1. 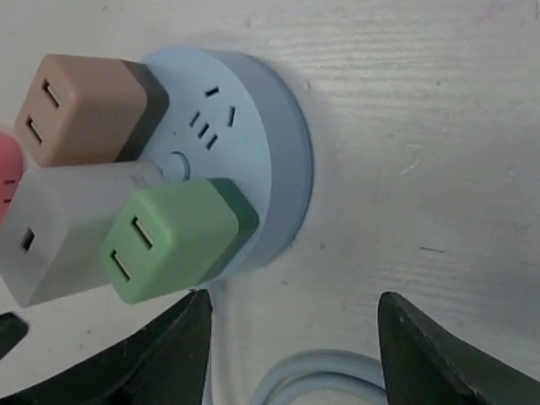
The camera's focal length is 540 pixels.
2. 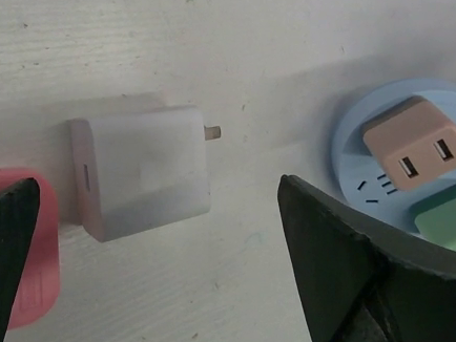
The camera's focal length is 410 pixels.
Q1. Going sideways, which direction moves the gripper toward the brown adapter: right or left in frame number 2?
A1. right

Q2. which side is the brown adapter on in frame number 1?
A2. left

